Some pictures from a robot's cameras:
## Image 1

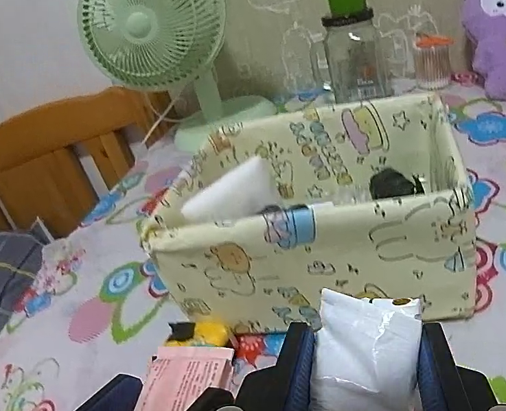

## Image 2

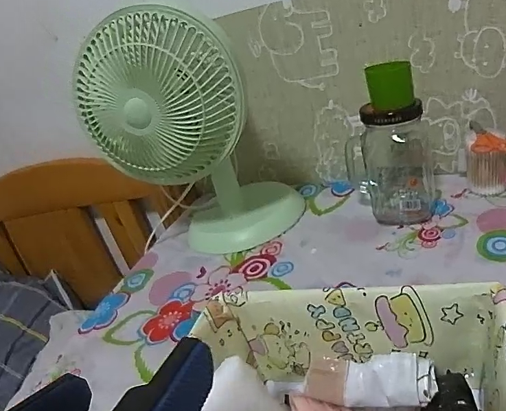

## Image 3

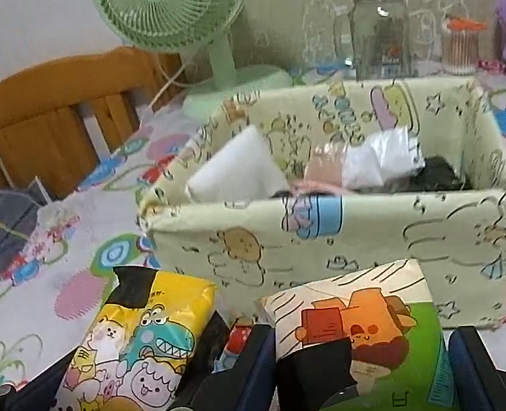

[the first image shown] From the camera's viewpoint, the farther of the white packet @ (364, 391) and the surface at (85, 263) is the surface at (85, 263).
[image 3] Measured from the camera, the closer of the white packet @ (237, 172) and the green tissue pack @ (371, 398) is the green tissue pack.
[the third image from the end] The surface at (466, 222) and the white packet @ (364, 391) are 12.8 cm apart.
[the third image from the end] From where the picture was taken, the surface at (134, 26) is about 49.4 cm away.
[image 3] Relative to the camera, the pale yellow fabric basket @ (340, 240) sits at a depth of 19.2 cm.
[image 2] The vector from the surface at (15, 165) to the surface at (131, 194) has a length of 41.8 cm.
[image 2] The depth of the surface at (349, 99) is 57.8 cm.
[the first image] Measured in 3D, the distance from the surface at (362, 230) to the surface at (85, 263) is 36.3 cm.
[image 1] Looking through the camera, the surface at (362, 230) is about 21.1 cm away.
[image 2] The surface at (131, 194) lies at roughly 78.3 cm from the camera.
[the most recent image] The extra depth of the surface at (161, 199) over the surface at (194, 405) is 15.3 cm.
